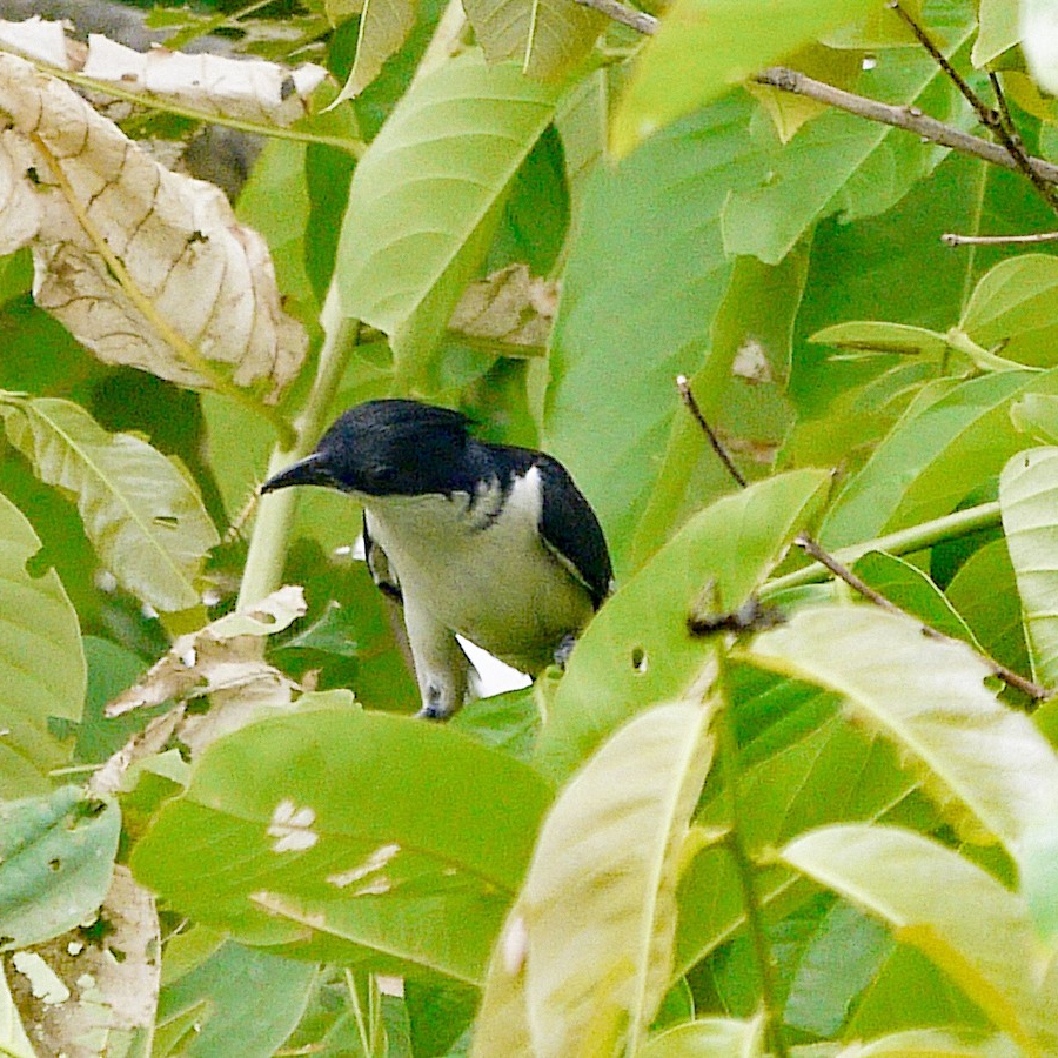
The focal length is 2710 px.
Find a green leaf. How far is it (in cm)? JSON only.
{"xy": [628, 309], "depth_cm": 50.9}
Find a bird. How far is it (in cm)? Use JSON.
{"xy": [463, 538], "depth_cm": 64.4}
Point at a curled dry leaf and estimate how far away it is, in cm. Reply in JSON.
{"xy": [75, 199], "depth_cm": 50.6}
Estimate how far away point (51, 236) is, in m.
0.509
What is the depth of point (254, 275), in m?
0.522
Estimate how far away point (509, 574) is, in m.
0.648
